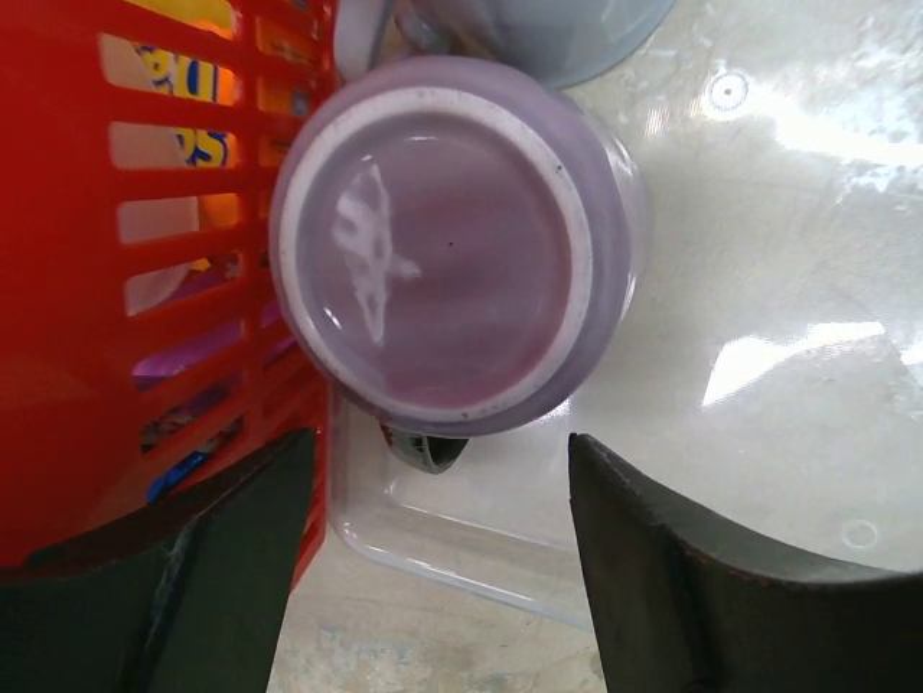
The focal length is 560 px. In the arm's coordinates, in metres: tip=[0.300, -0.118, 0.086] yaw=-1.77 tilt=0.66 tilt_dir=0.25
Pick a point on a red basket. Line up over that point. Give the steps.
Red basket: pixel (75, 410)
Where the gripper would land: (505, 371)
Gap right in the picture ≈ -0.053 m
Gap up in the picture ≈ 0.023 m, after correcting for the viewing angle (in raw pixels, the point is below the landing spot)
Picture right, in the arm's axes = (cos(yaw), sin(yaw)) = (cos(-1.77), sin(-1.77)) = (-0.198, -0.980)
Picture up, in the arm's axes = (-sin(yaw), cos(yaw)) = (0.980, -0.198)
Move = gap right · picture right + gap up · picture up = -0.053 · (-0.198, -0.980) + 0.023 · (0.980, -0.198) = (0.033, 0.047) m
New position = tip + move = (0.300, -0.118) + (0.033, 0.047) = (0.333, -0.071) m
Distance to move = √(0.033² + 0.047²) = 0.057 m
Already lined up (within 0.02 m)? 0.057 ≥ 0.02, so no
